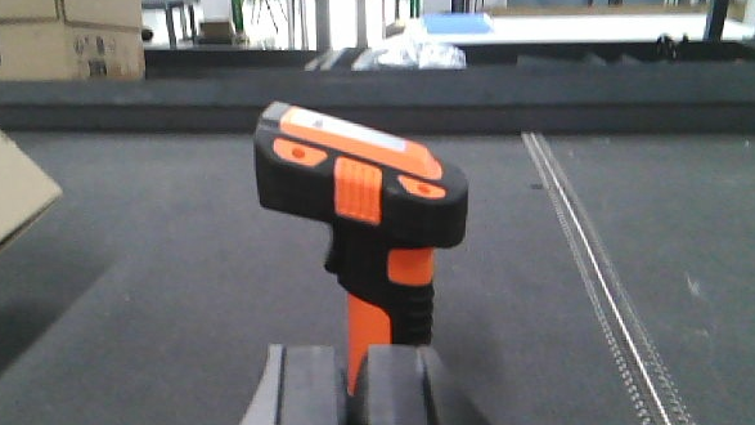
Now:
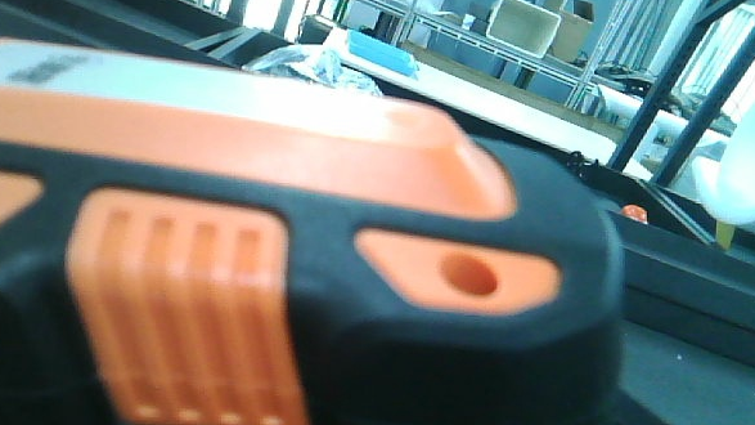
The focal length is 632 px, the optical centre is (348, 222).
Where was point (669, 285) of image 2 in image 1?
[728, 89]
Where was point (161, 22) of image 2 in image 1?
[270, 69]
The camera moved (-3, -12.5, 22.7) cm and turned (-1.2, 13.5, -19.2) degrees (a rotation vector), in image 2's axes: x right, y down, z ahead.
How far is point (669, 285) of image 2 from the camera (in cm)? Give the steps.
Match in image 1: (728, 89)
Lens distortion: small
Without the rotation = (728, 89) rotated by (1.2, -13.5, 19.2) degrees = (572, 186)
Disparity in y = 186 - 285 = -99 px
Pixels from centre = 186 - 222 = -36 px
Depth = (focal length × move down - pixels from centre × move ahead) / disparity = (632 × (-12.5) - (-36) × 22.7) / (-99) = (-7900 - (-817.2)) / (-99) = -7082.8 / (-99) = 71.5 cm
